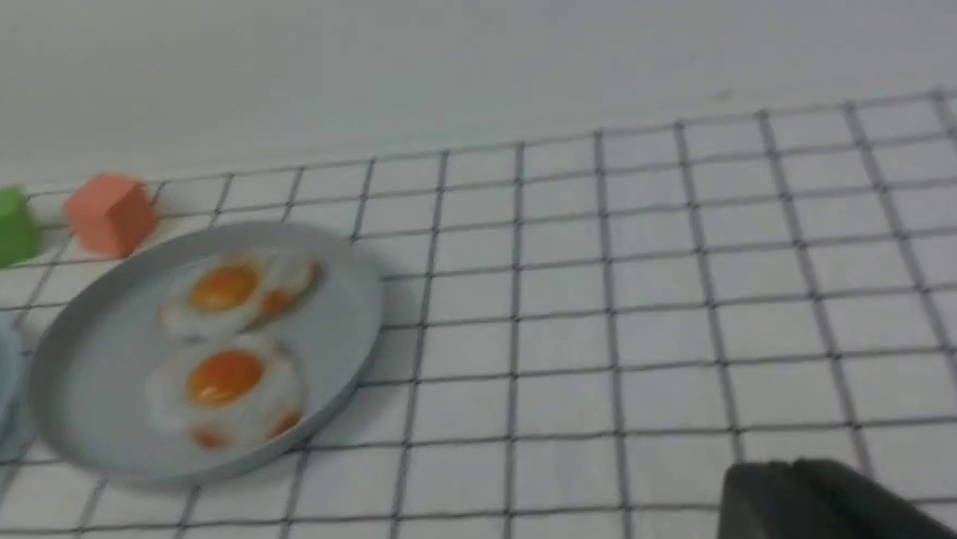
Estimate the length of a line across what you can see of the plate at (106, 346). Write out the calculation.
Actual size ≈ 18.7 cm
Edges: (34, 426), (381, 285)
Size in pixels = √((381 − 34)² + (426 − 285)²) = 375 px
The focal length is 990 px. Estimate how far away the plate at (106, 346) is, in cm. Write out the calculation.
Distance = focal length × actual size / size in pixels = 990 × 18.7 / 375 = 49.4 cm
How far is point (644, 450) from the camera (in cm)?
42.7
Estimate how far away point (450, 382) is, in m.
0.478
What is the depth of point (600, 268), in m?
0.522
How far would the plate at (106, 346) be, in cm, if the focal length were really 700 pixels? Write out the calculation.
Distance = focal length × actual size / size in pixels = 700 × 18.7 / 375 = 34.9 cm
